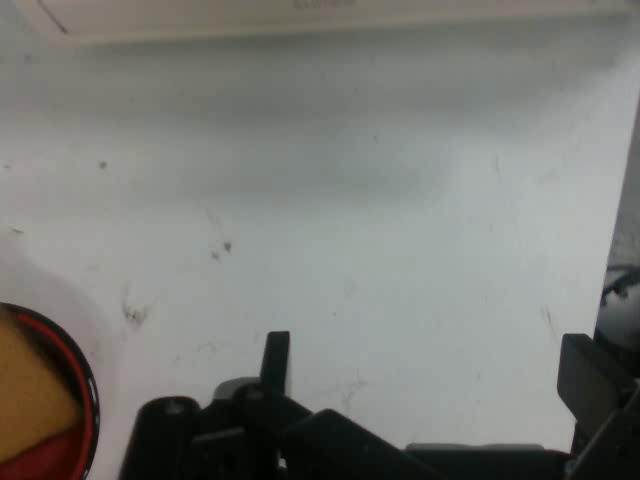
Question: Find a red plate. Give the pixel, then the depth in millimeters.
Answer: (x=86, y=399), 405 mm

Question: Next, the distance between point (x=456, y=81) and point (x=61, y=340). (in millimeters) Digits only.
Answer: 346

